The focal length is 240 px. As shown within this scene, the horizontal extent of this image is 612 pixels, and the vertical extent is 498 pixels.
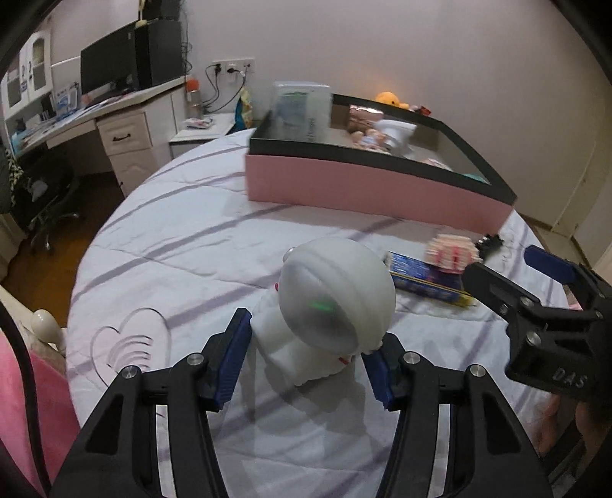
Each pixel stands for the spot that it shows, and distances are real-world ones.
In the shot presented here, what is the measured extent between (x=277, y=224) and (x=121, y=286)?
0.410 feet

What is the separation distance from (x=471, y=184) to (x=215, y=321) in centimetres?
22.7

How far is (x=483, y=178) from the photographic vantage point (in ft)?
0.71

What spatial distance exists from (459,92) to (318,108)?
1479 mm

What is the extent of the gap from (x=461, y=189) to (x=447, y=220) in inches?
1.45

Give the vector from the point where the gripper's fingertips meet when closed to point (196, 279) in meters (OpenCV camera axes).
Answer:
(-0.066, -0.018, 0.007)

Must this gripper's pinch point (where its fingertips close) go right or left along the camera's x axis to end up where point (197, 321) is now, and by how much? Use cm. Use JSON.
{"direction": "left", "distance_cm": 5.8}

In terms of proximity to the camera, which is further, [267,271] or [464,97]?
[464,97]

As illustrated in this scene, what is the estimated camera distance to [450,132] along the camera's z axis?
11.20 inches

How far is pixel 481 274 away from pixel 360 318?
0.08 meters

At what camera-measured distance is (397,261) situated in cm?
14.9

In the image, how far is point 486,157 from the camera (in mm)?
1235

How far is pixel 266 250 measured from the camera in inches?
6.26

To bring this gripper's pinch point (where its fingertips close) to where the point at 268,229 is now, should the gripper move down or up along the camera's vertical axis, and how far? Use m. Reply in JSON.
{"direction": "up", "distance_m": 0.052}

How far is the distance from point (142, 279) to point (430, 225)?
0.24 metres

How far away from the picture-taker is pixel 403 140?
0.24 m

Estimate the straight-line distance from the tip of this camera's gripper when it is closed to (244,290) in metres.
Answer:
0.04

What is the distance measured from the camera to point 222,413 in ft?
0.29

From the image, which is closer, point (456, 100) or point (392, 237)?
point (392, 237)

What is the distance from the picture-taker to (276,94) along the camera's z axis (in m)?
0.18

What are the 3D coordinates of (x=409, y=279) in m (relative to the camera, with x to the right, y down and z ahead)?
(0.071, 0.017, 0.142)

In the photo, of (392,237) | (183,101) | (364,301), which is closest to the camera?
(364,301)

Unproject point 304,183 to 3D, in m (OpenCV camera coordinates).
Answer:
(0.003, -0.055, 0.182)

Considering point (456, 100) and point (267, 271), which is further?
point (456, 100)

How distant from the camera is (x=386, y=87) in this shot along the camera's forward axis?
1.02 meters

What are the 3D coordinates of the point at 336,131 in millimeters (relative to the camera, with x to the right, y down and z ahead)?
(53, -181, 317)

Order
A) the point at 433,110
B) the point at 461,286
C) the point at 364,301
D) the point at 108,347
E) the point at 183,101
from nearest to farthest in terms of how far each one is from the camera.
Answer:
the point at 364,301
the point at 108,347
the point at 461,286
the point at 183,101
the point at 433,110
